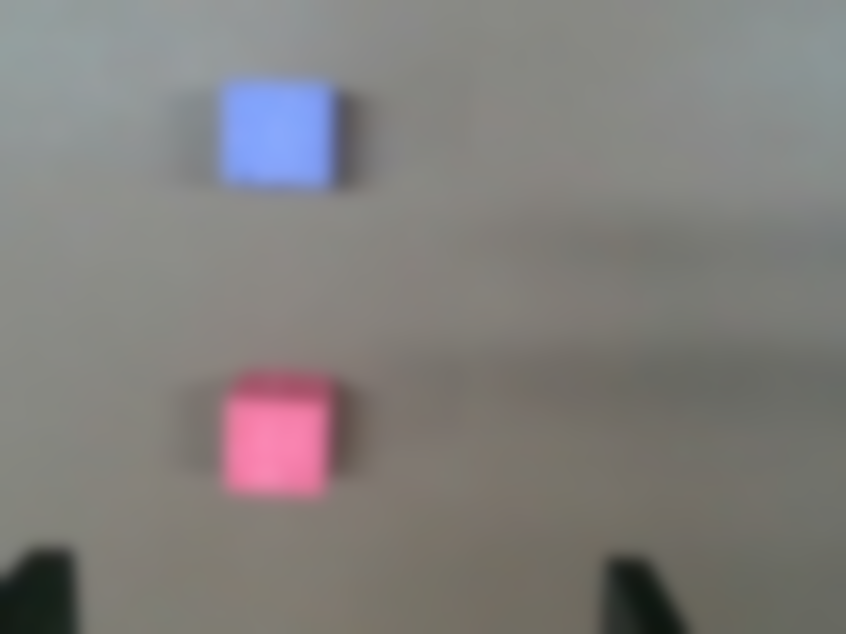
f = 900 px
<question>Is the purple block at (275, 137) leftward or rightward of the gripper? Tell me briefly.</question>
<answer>I'd say left.</answer>
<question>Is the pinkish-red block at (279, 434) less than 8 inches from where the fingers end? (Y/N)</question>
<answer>N.</answer>
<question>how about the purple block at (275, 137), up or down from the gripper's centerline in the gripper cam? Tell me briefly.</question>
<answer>Direction: up.</answer>
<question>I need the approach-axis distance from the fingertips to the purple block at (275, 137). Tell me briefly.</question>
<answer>14.1 inches forward.</answer>
